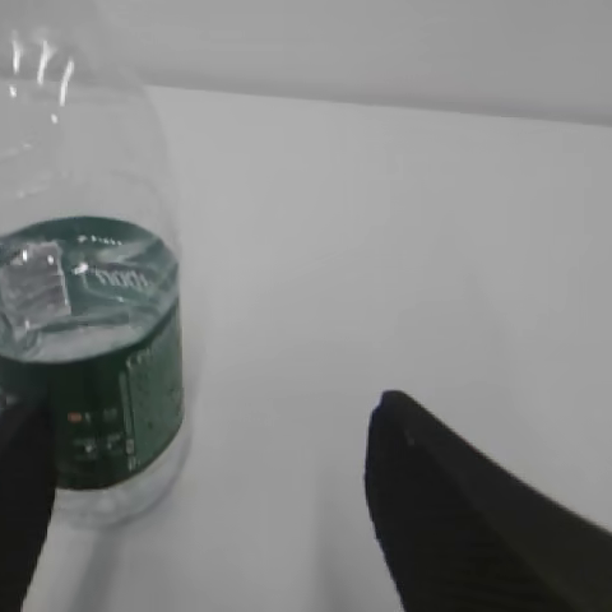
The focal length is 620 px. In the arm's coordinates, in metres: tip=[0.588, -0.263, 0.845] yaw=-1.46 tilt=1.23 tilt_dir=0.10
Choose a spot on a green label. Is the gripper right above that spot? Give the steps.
Green label: at (112, 395)
Spot straight below the gripper: (193, 573)
Error right in the picture ≈ -0.020 m
Error up in the picture ≈ 0.015 m
Picture right, in the arm's axes = (cos(yaw), sin(yaw)) = (cos(-1.46), sin(-1.46)) = (0.111, -0.994)
Picture up, in the arm's axes = (-sin(yaw), cos(yaw)) = (0.994, 0.111)
Move = error right · picture right + error up · picture up = -0.020 · (0.111, -0.994) + 0.015 · (0.994, 0.111) = (0.013, 0.022) m
Target = tip + move = (0.588, -0.263) + (0.013, 0.022) = (0.601, -0.241) m
Length of the move = √(0.013² + 0.022²) = 0.026 m
Lined up (within 0.02 m)? 0.026 ≥ 0.02, so no
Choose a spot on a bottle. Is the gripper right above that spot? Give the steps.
Bottle: at (47, 179)
Spot straight below the gripper: (193, 573)
Error right in the picture ≈ -0.078 m
Error up in the picture ≈ 0.217 m
Picture right, in the arm's axes = (cos(yaw), sin(yaw)) = (cos(-1.46), sin(-1.46)) = (0.111, -0.994)
Picture up, in the arm's axes = (-sin(yaw), cos(yaw)) = (0.994, 0.111)
Move = error right · picture right + error up · picture up = -0.078 · (0.111, -0.994) + 0.217 · (0.994, 0.111) = (0.207, 0.102) m
Target = tip + move = (0.588, -0.263) + (0.207, 0.102) = (0.795, -0.161) m
Length of the move = √(0.207² + 0.102²) = 0.231 m
Lined up (within 0.02 m)? 0.231 ≥ 0.02, so no
